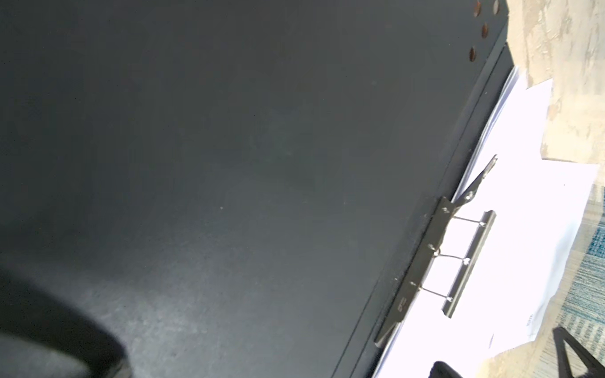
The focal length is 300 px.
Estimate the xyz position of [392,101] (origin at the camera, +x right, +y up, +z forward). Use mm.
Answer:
(40, 36, 139)

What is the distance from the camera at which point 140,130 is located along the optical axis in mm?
78

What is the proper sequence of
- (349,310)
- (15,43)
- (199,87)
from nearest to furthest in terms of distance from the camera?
1. (15,43)
2. (199,87)
3. (349,310)

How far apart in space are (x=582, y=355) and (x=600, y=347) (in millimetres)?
271

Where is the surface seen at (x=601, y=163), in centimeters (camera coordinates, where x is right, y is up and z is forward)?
(48.6, 3.7, 52.0)

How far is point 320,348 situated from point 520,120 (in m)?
0.22

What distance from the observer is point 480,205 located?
0.710 ft

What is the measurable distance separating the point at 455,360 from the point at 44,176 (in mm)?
328

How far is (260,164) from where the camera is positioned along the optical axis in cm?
10.2

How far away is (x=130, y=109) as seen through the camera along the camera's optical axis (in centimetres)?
7.5

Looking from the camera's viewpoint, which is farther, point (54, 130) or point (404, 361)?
point (404, 361)

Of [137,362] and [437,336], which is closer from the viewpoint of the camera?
[137,362]

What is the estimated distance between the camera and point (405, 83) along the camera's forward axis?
5.63 inches

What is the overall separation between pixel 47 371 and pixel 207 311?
45mm

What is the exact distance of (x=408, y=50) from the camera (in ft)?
0.46

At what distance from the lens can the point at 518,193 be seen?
0.27 meters

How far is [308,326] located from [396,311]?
7.6 centimetres

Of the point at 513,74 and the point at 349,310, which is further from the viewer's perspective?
the point at 513,74

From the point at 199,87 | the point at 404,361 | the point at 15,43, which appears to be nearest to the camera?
the point at 15,43

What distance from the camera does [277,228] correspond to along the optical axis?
4.42 inches

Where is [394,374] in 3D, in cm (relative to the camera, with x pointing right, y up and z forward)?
(6.2, -11.9, 20.1)

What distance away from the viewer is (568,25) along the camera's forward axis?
0.893 ft

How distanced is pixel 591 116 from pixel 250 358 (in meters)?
0.49
